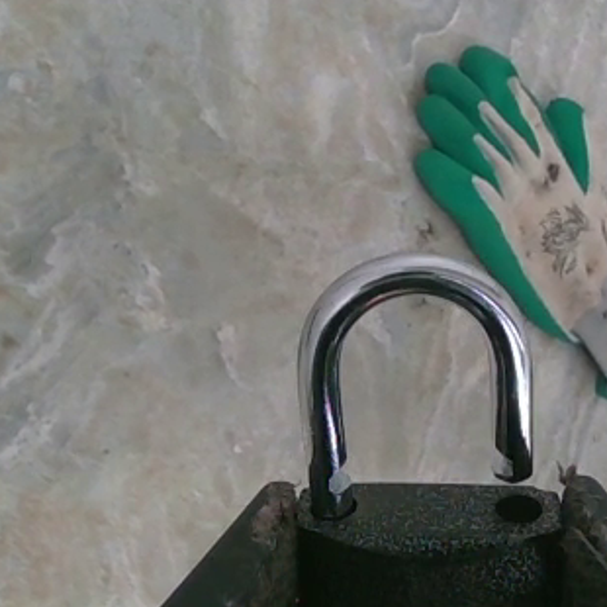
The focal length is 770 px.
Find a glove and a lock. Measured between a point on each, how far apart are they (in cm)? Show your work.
Glove: at (506, 167), depth ≈ 39.4 cm
Lock: at (427, 582), depth ≈ 8.5 cm
Difference across the image ≈ 9.4 cm
Depth difference = 39.4 - 8.5 = 30.9 cm
Distance = √(difference across the image² + depth difference²) = √(9.4² + 30.9²) = 32.3 cm
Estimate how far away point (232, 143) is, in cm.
31.8
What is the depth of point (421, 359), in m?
0.369
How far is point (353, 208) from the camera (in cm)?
35.5
